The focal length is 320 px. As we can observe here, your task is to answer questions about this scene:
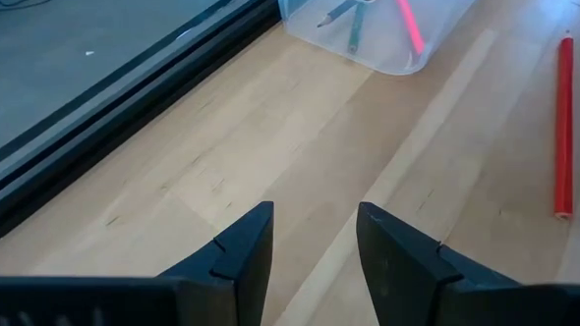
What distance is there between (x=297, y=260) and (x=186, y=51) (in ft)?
0.56

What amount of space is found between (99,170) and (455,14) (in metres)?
0.30

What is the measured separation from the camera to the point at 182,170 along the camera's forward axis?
19.8 cm

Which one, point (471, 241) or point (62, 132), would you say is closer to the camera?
point (471, 241)

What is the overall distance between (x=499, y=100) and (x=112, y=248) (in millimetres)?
262

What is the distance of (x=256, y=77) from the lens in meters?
0.24

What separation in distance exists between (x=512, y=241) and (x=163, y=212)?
0.622 ft

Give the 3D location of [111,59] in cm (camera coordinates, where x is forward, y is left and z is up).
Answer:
(169.7, 96.3, 56.0)

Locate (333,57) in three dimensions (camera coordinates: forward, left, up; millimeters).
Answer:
(252, -35, 84)

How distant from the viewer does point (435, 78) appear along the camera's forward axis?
23.4 cm

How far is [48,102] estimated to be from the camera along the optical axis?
5.018 feet

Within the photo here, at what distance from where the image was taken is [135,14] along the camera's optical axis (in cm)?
193.4

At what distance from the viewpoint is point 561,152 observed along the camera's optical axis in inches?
7.48

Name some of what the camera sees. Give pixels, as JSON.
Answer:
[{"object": "clear bin", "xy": [366, 30]}]

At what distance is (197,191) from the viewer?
0.622 feet

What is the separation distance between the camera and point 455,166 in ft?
0.63

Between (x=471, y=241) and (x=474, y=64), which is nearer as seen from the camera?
(x=471, y=241)

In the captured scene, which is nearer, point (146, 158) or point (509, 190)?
point (509, 190)
